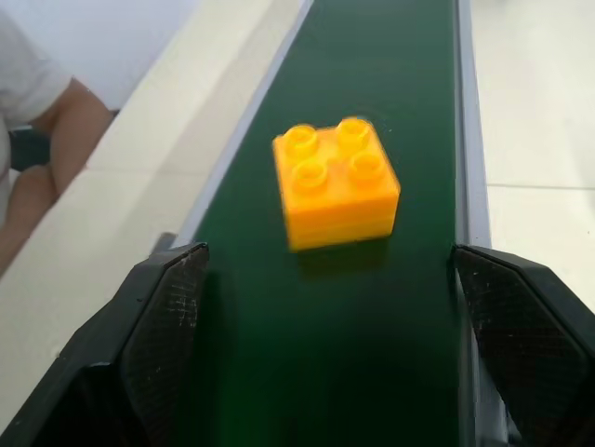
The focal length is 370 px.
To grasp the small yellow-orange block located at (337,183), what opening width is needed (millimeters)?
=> 31 mm
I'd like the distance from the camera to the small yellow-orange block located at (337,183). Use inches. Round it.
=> 4 in
